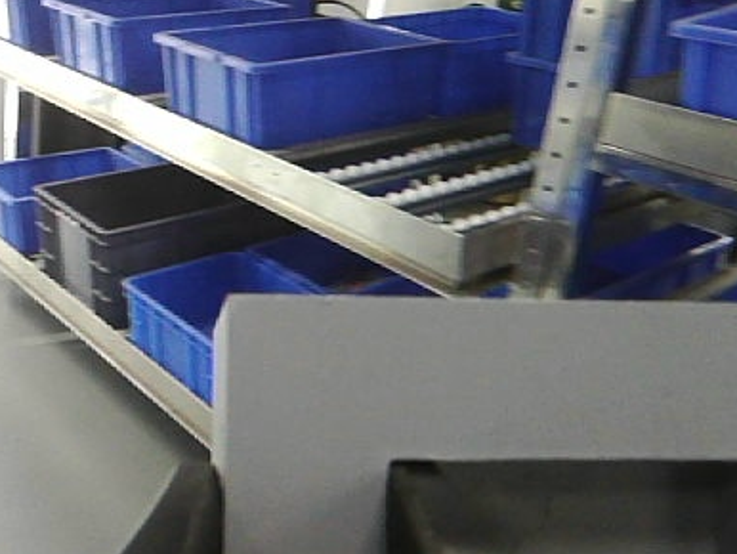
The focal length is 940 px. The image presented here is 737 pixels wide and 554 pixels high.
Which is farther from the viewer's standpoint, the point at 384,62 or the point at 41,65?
the point at 41,65

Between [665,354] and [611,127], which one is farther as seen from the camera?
[611,127]

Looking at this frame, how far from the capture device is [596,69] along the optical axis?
1296mm

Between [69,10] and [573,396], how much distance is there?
7.083 ft

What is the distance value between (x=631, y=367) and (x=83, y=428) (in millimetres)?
2155

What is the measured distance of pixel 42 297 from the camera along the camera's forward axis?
2.410m

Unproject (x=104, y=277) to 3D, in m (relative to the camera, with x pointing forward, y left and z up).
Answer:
(2.113, 0.603, -0.002)

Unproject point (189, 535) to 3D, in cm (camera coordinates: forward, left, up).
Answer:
(10.8, 2.1, -3.0)

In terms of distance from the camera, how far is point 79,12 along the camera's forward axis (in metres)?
2.050

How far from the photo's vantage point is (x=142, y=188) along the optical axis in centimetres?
242.1

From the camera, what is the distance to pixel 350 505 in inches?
5.09

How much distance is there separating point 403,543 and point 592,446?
0.032 metres

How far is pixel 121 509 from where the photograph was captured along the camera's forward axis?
1.887m

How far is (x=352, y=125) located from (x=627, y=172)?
2.132 feet

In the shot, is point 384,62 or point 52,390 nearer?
point 384,62

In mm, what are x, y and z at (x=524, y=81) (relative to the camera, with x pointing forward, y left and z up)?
(1848, -298, 377)

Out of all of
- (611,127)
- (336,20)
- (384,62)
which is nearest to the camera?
(611,127)

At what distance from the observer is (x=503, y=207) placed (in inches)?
59.63

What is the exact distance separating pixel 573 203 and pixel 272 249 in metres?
1.063

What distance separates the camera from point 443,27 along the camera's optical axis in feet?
7.357

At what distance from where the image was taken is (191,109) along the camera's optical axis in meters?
1.815

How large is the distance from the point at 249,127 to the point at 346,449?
1573 mm

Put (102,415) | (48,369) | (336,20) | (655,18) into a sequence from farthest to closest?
(48,369) > (102,415) > (336,20) > (655,18)
